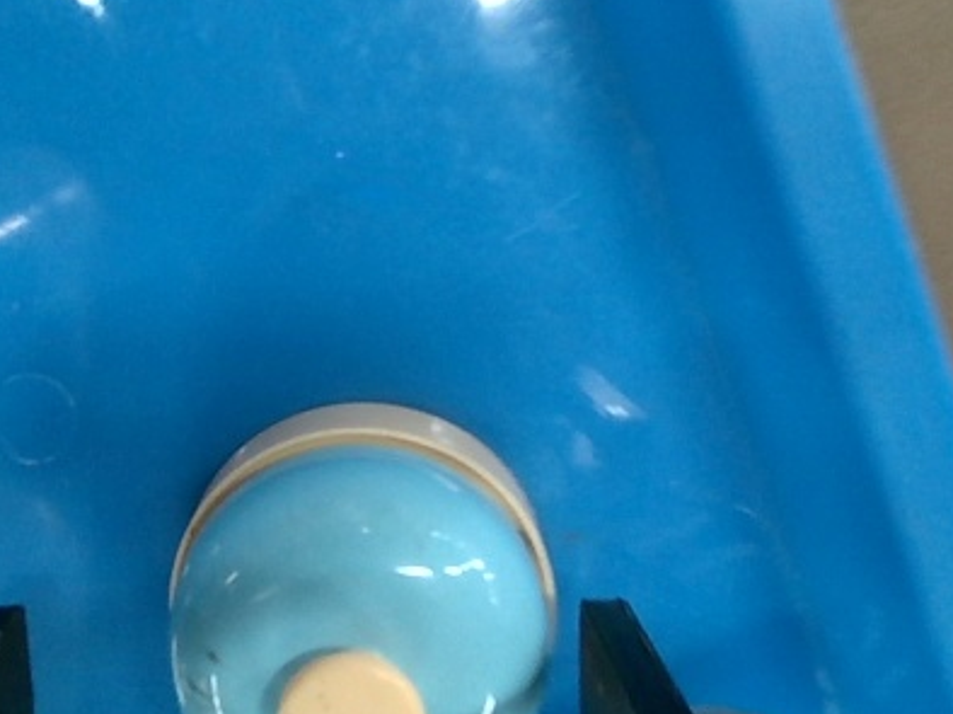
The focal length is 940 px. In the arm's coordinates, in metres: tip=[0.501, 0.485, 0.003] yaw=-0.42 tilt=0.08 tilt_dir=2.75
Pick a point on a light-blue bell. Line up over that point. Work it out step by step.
Light-blue bell: pixel (364, 642)
Where the gripper would land: (304, 620)
Gap right in the picture ≈ 0.013 m
Gap up in the picture ≈ 0.011 m (measured in the arm's xy plane; from this camera angle, the point appears below the landing spot)
Picture right, in the arm's axes = (cos(yaw), sin(yaw)) = (cos(-0.42), sin(-0.42)) = (0.913, -0.408)
Picture up, in the arm's axes = (-sin(yaw), cos(yaw)) = (0.408, 0.913)
Move = gap right × picture right + gap up × picture up = 0.013 × (0.913, -0.408) + 0.011 × (0.408, 0.913) = (0.016, 0.005) m
Goal = tip + move = (0.501, 0.485) + (0.016, 0.005) = (0.517, 0.490) m
Length of the move = √(0.016² + 0.005²) = 0.017 m
Lined up before moving (within 0.02 m)? 0.017 < 0.02, so yes
